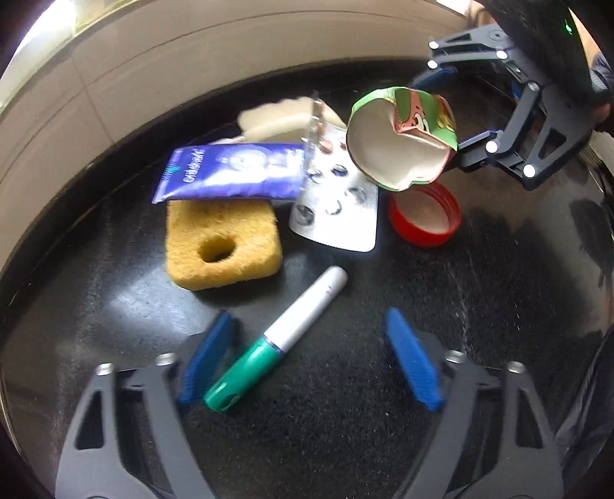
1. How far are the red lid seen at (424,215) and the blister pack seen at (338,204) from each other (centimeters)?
Close to 7 centimeters.
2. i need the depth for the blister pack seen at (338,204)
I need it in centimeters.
About 12 centimeters from the camera.
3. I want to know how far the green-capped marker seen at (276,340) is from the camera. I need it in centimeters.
It's 11 centimeters away.
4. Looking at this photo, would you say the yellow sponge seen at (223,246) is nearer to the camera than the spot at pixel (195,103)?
Yes.
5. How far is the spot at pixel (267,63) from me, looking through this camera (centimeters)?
I'd estimate 20 centimeters.
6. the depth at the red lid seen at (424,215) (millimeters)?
Estimated at 142 millimeters.
